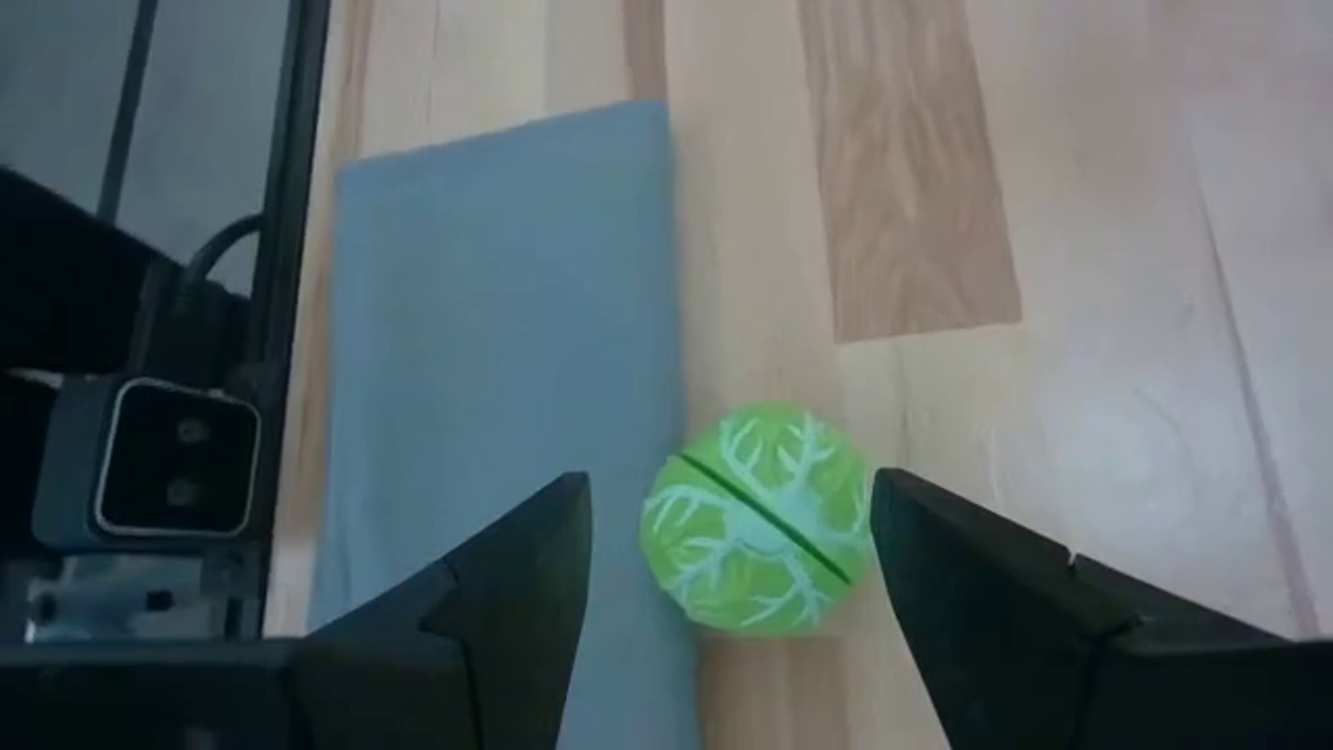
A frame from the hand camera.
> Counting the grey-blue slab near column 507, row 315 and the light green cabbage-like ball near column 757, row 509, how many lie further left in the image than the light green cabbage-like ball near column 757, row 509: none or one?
one
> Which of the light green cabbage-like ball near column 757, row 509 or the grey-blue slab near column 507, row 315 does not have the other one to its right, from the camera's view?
the light green cabbage-like ball
